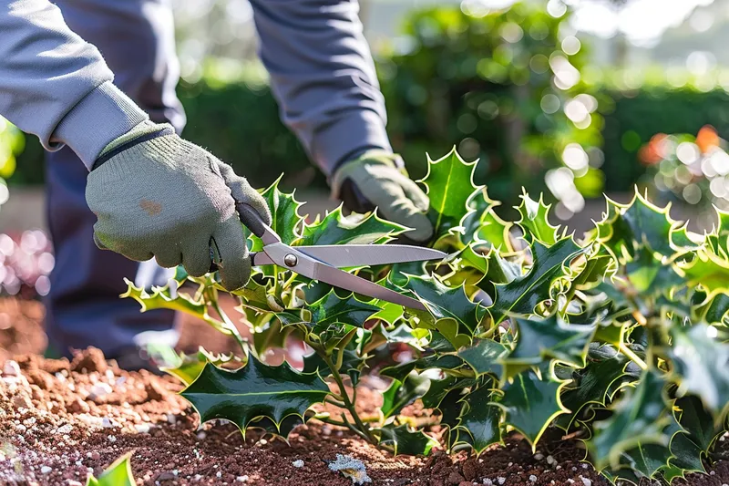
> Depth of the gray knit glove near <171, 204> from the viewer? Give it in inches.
Approximately 26.9 in.
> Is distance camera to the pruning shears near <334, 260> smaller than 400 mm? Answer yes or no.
No.
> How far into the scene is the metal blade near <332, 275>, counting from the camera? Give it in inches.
Approximately 26.9 in.
